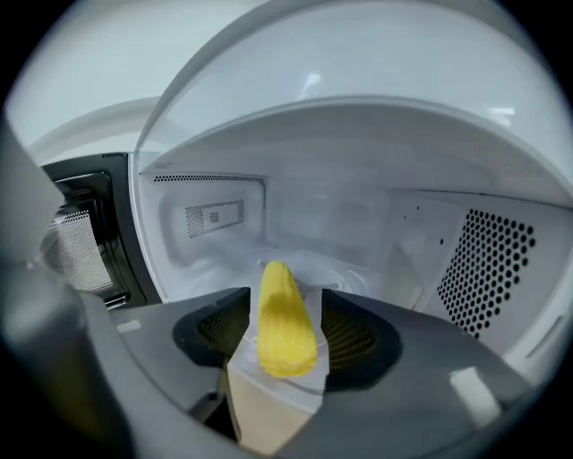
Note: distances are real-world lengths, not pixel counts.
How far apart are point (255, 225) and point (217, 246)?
0.119 m

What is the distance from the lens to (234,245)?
301 mm

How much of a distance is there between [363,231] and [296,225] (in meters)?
0.154

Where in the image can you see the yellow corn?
[284,323]

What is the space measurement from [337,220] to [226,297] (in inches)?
10.38

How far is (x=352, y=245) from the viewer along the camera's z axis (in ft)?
0.921

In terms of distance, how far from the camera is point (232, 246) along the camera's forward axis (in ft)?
0.971

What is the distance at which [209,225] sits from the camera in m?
0.244

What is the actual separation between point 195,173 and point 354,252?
333mm

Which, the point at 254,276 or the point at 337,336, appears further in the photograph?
the point at 254,276

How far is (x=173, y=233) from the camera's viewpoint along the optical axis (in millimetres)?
168

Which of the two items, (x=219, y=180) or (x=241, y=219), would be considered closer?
(x=219, y=180)

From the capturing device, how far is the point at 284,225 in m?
0.349

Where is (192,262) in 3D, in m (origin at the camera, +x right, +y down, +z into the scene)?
(-0.168, 0.063, 0.204)

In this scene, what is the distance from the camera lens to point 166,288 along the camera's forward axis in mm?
156

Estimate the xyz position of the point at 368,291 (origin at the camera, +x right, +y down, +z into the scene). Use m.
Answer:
(0.138, 0.112, 0.199)

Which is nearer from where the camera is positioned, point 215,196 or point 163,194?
point 163,194

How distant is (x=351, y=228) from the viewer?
274 mm
